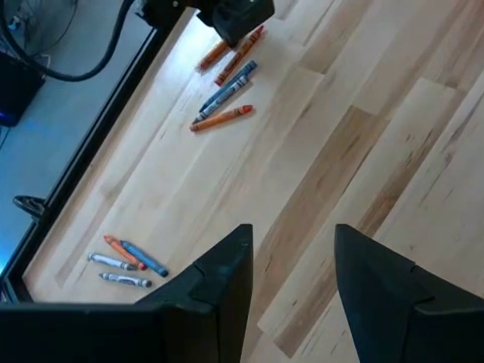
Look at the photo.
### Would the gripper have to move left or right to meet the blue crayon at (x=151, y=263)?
That's left.

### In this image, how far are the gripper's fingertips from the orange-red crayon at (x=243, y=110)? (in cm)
The gap is 29.1 centimetres.

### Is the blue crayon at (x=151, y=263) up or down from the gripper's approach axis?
Move down.

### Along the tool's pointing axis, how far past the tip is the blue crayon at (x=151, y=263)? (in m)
0.232 metres along the approach axis.

